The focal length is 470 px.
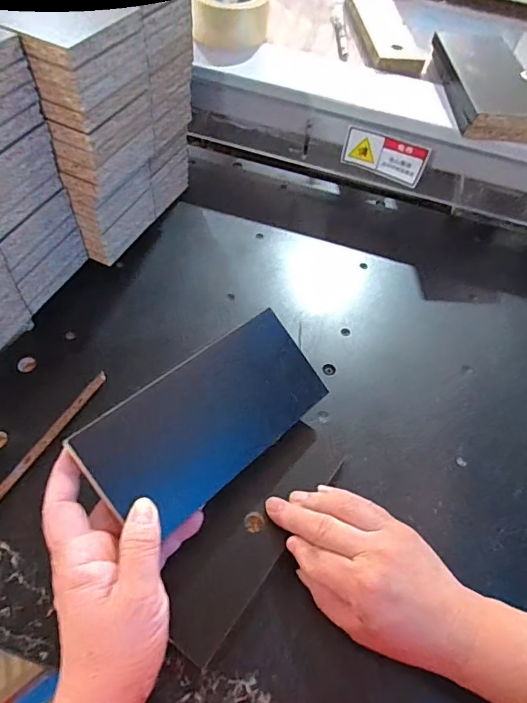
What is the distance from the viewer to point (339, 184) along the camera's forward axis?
62.0cm

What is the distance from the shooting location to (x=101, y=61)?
365mm

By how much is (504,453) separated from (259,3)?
0.602 m

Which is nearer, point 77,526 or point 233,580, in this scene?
point 77,526

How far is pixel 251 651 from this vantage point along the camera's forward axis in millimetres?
328

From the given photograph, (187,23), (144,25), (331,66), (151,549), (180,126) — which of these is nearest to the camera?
(151,549)

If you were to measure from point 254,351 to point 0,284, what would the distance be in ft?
0.738

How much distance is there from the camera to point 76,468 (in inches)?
12.18

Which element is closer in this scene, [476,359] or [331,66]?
[476,359]

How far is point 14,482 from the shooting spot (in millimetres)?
379

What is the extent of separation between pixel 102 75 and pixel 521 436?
1.587ft

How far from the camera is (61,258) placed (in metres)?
0.470

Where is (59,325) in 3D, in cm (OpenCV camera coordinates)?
(-20.6, -2.6, 47.5)

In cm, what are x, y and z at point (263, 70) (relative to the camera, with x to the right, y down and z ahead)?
(0.0, -36.5, 61.2)

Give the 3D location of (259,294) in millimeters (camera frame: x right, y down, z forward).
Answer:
(-4, -64, 525)

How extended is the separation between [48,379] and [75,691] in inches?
10.62

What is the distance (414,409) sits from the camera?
17.99 inches

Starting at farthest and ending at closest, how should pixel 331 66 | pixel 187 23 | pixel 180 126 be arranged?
pixel 331 66 → pixel 180 126 → pixel 187 23

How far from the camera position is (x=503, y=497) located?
0.409 m

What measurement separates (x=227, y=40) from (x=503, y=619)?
68.2cm

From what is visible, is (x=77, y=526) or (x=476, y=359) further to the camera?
(x=476, y=359)

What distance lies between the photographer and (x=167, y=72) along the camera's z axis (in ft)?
1.494

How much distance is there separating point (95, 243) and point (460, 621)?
17.62 inches
